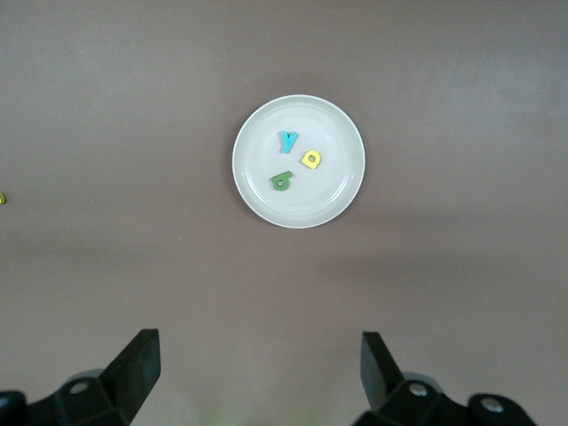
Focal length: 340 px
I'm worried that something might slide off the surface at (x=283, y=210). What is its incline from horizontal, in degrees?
21
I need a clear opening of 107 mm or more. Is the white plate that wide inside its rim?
yes
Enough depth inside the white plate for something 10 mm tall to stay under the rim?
yes
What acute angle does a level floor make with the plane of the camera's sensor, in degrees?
13
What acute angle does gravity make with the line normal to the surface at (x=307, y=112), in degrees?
19
